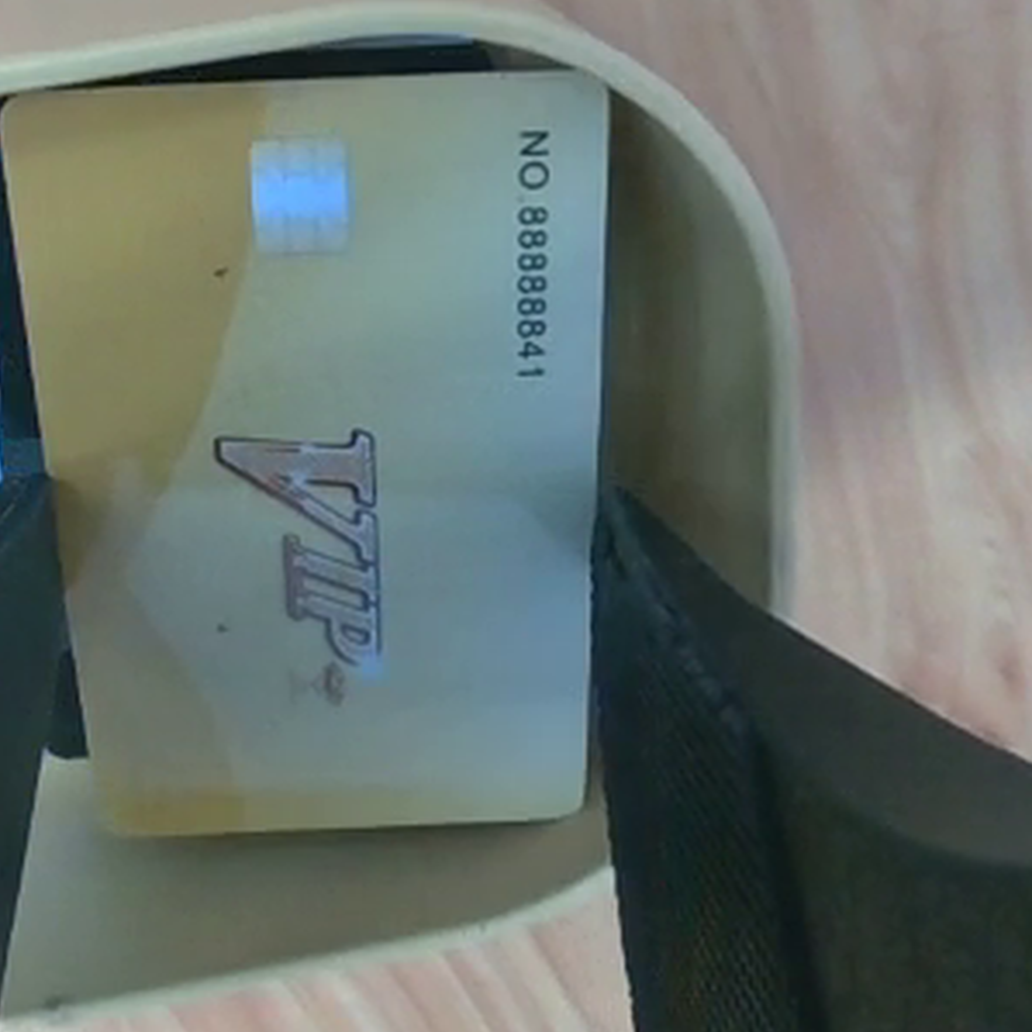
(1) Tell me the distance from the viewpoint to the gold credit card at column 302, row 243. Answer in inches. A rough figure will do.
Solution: Around 5 in.
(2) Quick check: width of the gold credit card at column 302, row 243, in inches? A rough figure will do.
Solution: I'd put it at 2 in.
